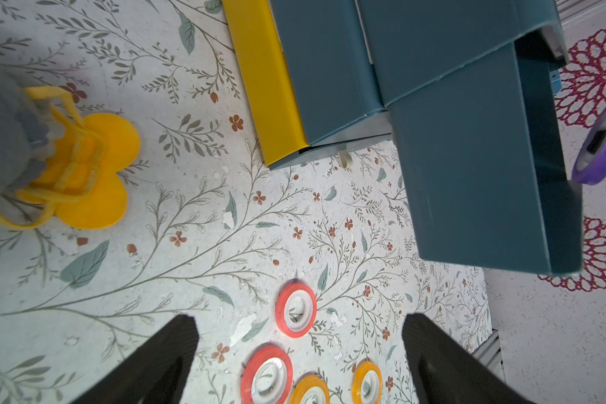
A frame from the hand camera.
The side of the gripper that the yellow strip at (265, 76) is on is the left.
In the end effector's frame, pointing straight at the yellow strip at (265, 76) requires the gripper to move up.
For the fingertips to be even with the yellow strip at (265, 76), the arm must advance 179 millimeters.
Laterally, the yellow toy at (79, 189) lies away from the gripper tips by 155 millimeters left.
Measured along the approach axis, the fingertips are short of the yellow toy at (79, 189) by 81 millimeters.
